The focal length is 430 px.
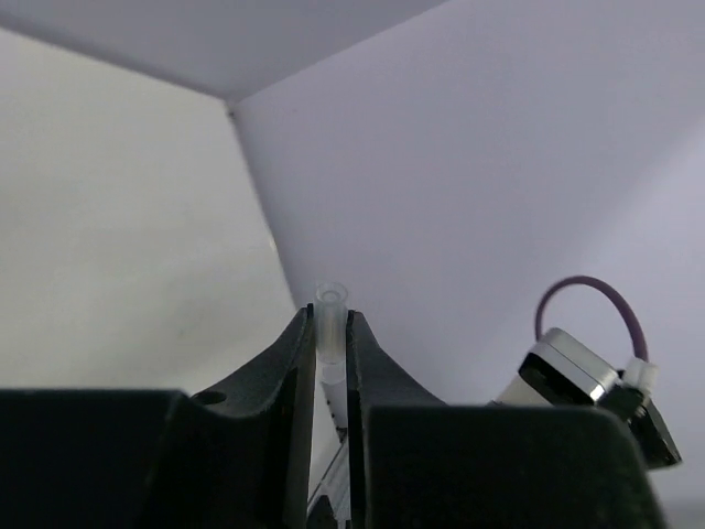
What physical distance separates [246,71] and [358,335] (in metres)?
0.730

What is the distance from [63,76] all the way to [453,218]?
604mm

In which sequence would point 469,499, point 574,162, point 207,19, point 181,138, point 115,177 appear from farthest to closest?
point 574,162, point 181,138, point 207,19, point 115,177, point 469,499

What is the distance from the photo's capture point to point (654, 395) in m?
0.741

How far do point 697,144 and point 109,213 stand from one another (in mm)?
840

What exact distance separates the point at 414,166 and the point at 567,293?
349 mm

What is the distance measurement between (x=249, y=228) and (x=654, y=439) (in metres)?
0.639

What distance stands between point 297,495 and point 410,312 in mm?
745

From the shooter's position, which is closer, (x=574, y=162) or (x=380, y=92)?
(x=574, y=162)

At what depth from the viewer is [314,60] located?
774 millimetres

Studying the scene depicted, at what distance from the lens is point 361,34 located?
29.09 inches

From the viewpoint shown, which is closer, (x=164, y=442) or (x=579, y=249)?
(x=164, y=442)

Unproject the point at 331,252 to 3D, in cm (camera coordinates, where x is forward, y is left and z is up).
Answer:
(85.3, 3.9, 2.8)

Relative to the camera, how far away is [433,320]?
82.3cm

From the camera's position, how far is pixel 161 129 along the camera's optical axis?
613mm

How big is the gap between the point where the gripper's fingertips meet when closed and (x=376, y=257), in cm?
68.5

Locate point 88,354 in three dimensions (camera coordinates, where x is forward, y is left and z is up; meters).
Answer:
(0.422, 0.259, -0.086)

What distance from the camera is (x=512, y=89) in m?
0.714

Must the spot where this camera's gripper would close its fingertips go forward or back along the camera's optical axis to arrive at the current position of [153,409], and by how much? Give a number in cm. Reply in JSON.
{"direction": "back", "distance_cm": 11.4}

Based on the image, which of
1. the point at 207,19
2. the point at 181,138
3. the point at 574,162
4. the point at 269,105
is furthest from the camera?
the point at 269,105

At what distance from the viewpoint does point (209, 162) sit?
704 mm

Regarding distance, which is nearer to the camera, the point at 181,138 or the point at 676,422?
the point at 181,138

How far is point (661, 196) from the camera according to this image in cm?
68.4

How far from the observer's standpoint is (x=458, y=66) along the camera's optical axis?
730 millimetres

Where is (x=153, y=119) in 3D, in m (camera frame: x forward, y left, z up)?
(0.604, 0.278, 0.208)

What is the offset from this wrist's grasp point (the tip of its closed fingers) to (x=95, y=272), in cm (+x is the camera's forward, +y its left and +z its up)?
(30.5, 26.6, 1.2)

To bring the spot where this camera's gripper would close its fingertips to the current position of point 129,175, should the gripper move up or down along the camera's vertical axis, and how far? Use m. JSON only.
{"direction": "up", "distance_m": 0.132}
